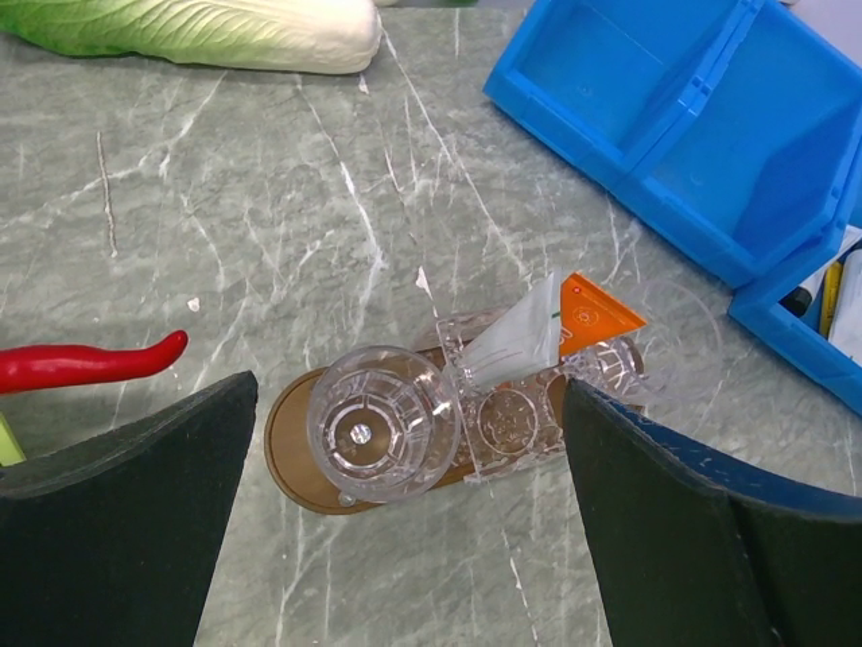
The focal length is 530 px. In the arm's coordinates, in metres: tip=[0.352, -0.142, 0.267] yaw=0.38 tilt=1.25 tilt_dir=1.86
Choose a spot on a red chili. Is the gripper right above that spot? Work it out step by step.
Red chili: pixel (28, 367)
Where the gripper would land: (330, 465)
Error right in the picture ≈ -0.149 m
Error up in the picture ≈ 0.028 m
Picture right, in the arm's axes = (cos(yaw), sin(yaw)) = (cos(0.38), sin(0.38)) = (0.929, 0.371)
Picture up, in the arm's axes = (-sin(yaw), cos(yaw)) = (-0.371, 0.929)
Move = error right * picture right + error up * picture up = -0.149 * (0.929, 0.371) + 0.028 * (-0.371, 0.929) = (-0.149, -0.029) m
Goal = tip + move = (0.352, -0.142) + (-0.149, -0.029) = (0.203, -0.171) m
Distance to move = sqrt((-0.149)^2 + (-0.029)^2) = 0.152 m
Lined up (within 0.02 m)? 0.152 >= 0.02, so no
